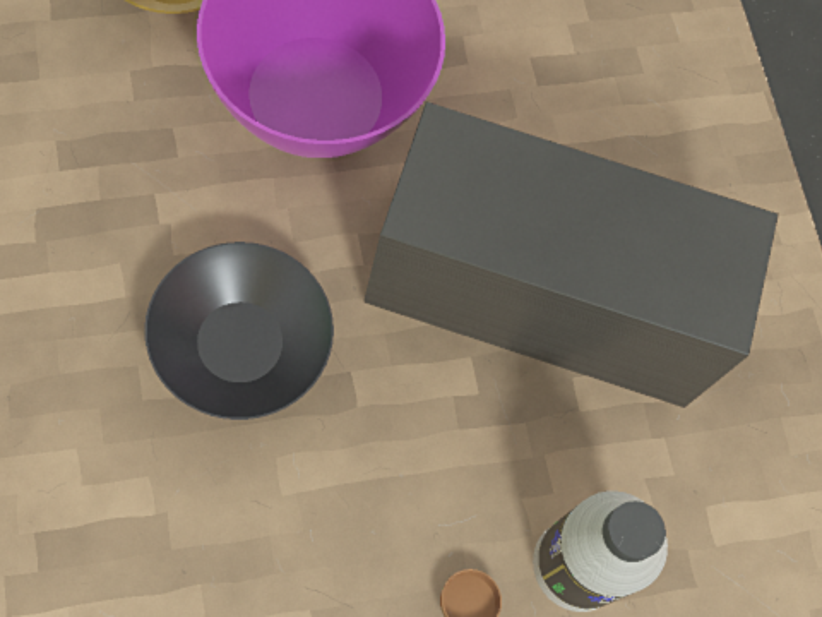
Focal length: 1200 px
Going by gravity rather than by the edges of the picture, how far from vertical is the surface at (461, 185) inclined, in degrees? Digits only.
90

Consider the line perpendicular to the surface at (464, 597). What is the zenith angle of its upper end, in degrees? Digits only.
0

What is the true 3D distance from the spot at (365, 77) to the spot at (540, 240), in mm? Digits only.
216

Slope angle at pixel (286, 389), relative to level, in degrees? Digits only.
41

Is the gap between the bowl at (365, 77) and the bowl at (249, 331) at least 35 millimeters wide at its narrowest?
Yes.

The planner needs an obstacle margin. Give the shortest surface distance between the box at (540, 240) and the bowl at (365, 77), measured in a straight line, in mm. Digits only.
8

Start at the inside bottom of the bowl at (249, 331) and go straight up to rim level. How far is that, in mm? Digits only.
25

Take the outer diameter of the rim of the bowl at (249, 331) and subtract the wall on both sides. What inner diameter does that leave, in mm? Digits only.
114

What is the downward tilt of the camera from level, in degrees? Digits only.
68

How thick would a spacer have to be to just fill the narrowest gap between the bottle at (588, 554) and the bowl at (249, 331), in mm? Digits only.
165

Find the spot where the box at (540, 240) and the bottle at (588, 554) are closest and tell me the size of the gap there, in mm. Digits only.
91

